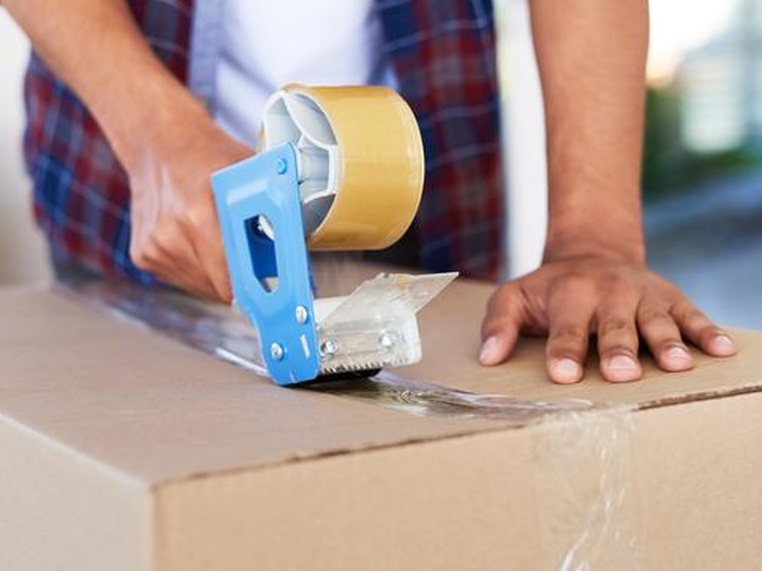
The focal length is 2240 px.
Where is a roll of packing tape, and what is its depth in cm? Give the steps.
Position in the image: (350, 161)
Endpoints: (308, 86), (391, 244)
Span in pixels = sqrt((391 - 308)^2 + (244 - 86)^2) = 178 px
Physical span ≈ 10.6 cm
Distance from the camera = focal length * physical span / span in pixels = 2240 * 10.6 / 178 = 133.4 cm
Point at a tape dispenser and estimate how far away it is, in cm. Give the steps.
Position in the image: (326, 208)
Endpoints: (323, 376), (326, 87)
Span in pixels = sqrt((326 - 323)^2 + (376 - 87)^2) = 289 px
Physical span ≈ 17.3 cm
Distance from the camera = focal length * physical span / span in pixels = 2240 * 17.3 / 289 = 134.1 cm
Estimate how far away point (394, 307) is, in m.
1.368
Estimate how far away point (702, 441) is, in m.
1.271
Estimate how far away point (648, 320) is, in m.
1.418
